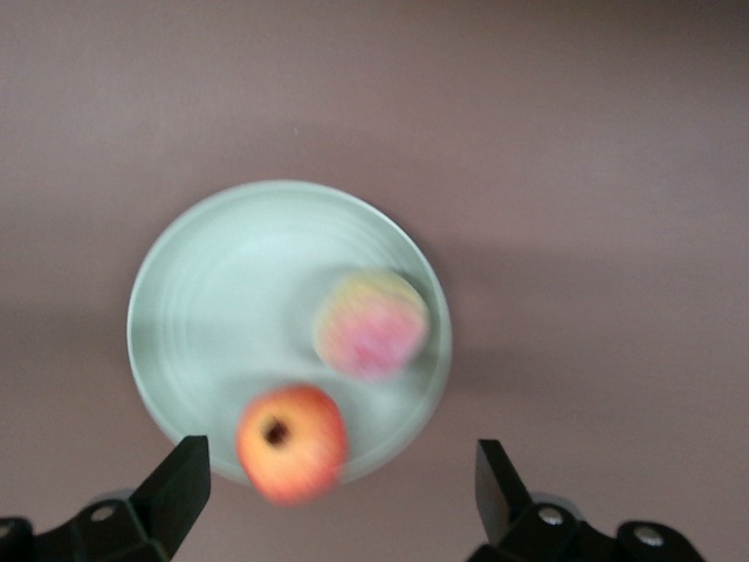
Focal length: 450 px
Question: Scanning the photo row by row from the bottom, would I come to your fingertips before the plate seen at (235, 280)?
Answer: yes

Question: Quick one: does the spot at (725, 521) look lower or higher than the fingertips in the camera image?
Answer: lower

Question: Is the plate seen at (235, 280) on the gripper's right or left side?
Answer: left

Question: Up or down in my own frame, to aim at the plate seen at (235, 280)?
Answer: up

